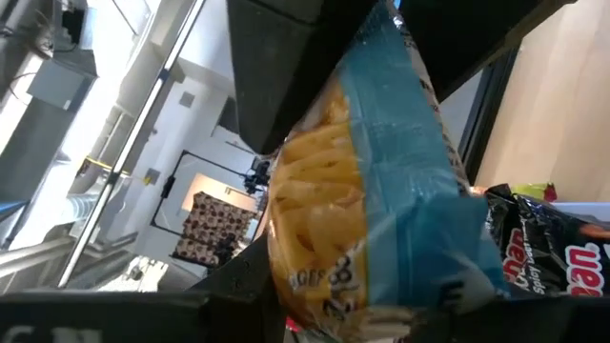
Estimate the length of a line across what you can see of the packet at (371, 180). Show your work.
Actual size ~ 4.1 cm
Opposite edges: (269, 227), (450, 145)
Size in the image = sqrt((450 - 269)**2 + (227 - 145)**2) = 199 px
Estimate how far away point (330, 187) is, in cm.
6.2
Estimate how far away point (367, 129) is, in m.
0.061
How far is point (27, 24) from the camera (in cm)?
260.5
